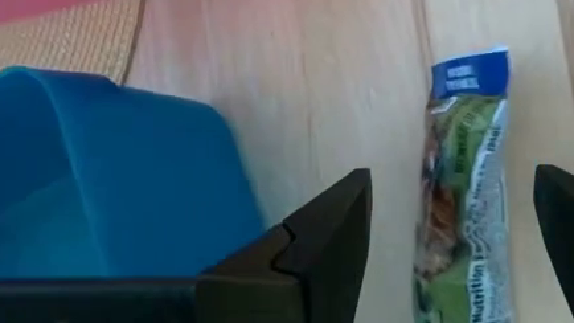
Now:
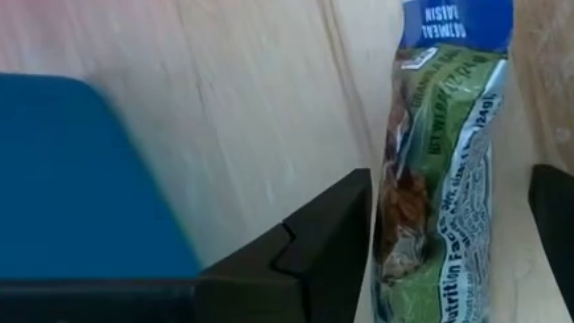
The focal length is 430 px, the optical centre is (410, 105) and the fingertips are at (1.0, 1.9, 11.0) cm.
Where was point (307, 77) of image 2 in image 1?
[403, 126]
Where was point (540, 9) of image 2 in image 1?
out of view
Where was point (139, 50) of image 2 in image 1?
[263, 88]
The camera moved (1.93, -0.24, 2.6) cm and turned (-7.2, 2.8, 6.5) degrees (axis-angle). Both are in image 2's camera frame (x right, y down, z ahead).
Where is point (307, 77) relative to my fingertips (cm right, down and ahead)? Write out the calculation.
In image 1: (403, 126)
Lens distortion: small
Corrected for the turn = (403, 126) rotated by (7.2, -2.8, -6.5) degrees = (381, 74)
Shift in x = 381 - 307 = 74 px
Pixels from centre = 381 - 410 = -29 px
Depth = (focal length · move right - pixels from centre · move ahead) / shift = (430 · 1.93 - (-29) · 2.6) / 74 = (829.9 - (-75.4)) / 74 = 905.3 / 74 = 12.2 cm
Right of the camera = (x - centre x) · depth / focal length = (307 - 410) · 12.2 / 430 = -2.9 cm
Down from the camera = (y - centre y) · depth / focal length = (77 - 105) · 12.2 / 430 = -0.8 cm
From the fingertips = (right, down, depth) - fingertips = (-2.9, -0.8, 12.2) - (1.0, 1.9, 11.0) = (-3.9, -2.7, 1.2) cm
Would the fingertips close on that exact spot? no
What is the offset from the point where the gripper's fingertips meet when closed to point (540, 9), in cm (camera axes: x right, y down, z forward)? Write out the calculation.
In image 1: out of view, so can't triangulate
Depth by eye ≈ 10.1 cm
Right of the camera = (x - centre x) · depth / focal length = (540 - 410) · 10.1 / 430 = 3.1 cm
Down from the camera = (y - centre y) · depth / focal length = (9 - 105) · 10.1 / 430 = -2.3 cm
From the fingertips = (right, down, depth) - fingertips = (3.1, -2.3, 10.1) - (1.0, 1.9, 11.0) = (2.1, -4.2, -0.9) cm
Would the fingertips close on that exact spot? no
